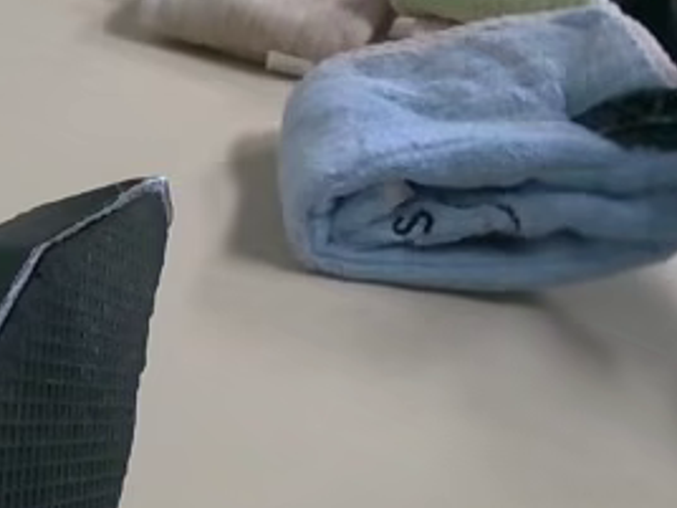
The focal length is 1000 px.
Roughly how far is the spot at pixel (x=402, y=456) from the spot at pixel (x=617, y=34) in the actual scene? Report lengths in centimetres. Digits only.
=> 20.8
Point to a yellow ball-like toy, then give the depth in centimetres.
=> not found
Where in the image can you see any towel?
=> (x=450, y=160)
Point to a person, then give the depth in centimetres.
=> no person visible
